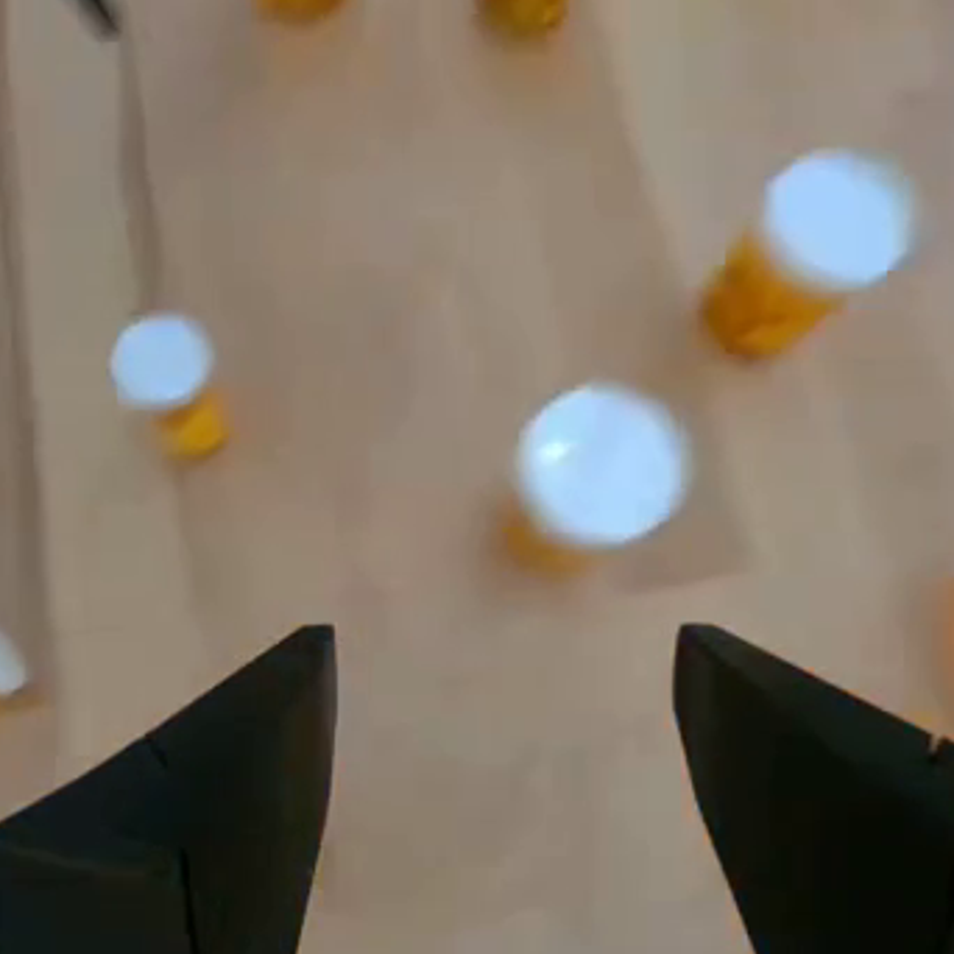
Prompt: Is the white ribbed cap at [163, 358] slimmer than 2.4in? True or false?
Response: true

Prompt: hey, quick one: which side does the white ribbed cap at [163, 358] need to scoot toward to be centred horizontally in the picture?
Response: right

